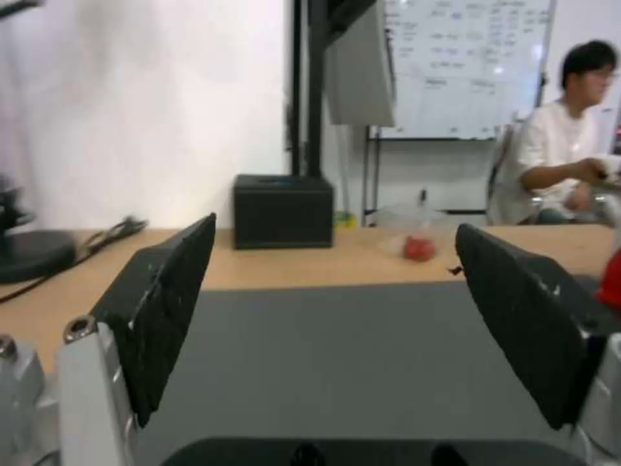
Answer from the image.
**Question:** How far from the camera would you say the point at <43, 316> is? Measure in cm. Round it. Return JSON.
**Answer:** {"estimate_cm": 41}

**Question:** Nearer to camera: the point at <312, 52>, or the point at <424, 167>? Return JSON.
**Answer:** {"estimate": "point at <312, 52>"}

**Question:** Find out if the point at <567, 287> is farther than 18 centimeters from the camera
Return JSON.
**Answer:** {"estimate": false}

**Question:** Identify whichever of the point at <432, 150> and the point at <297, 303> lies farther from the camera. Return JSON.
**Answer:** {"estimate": "point at <432, 150>"}

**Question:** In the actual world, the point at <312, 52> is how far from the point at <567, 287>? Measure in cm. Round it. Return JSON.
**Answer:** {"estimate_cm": 81}

